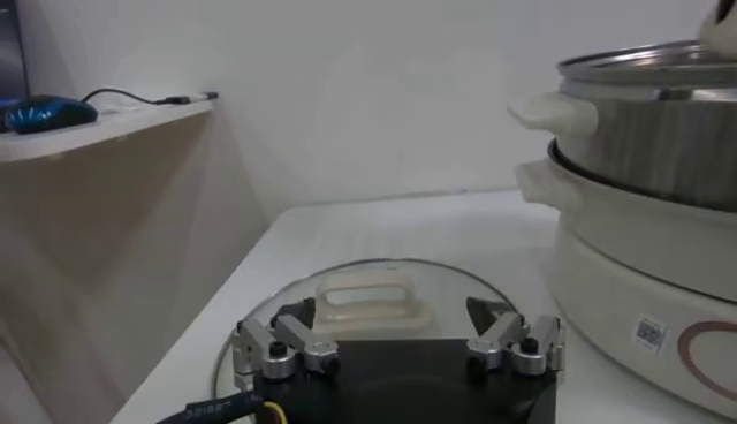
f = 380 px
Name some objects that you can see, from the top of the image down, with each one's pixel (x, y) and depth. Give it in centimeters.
- glass lid: [689, 62], 35.9 cm
- blue computer mouse: [39, 113], 41.9 cm
- metal steamer pot: [660, 121], 20.9 cm
- white shelf: [13, 146], 35.6 cm
- white electric cooker: [646, 280], 24.6 cm
- glass lid: [366, 298], 34.0 cm

